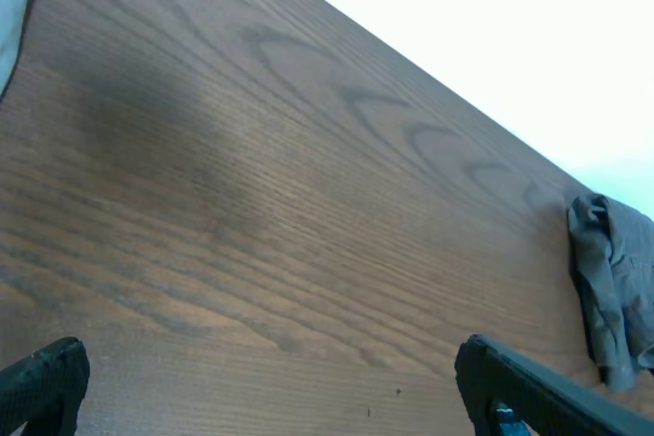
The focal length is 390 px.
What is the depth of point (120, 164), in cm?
26.0
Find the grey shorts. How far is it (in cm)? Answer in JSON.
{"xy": [617, 291], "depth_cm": 54.5}
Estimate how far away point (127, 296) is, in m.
0.244
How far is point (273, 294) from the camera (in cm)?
30.0
